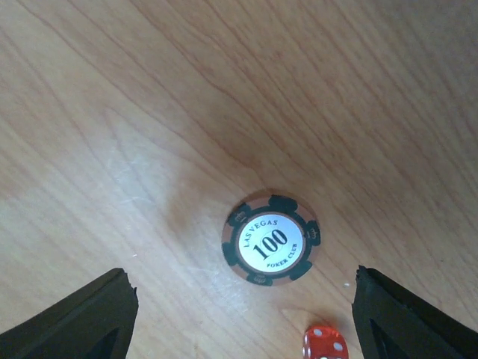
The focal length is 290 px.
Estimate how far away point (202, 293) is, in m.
0.128
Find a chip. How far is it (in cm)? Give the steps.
Position in the image: (271, 233)
Endpoints: (226, 224), (316, 254)
Size in the image = √((316 − 226)² + (254 − 224)²) = 95 px
Real size ≈ 3.9 cm
Distance = focal length × real size / size in the image = 290 × 3.9 / 95 = 11.9 cm
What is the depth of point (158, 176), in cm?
11.4
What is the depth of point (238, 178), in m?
0.114
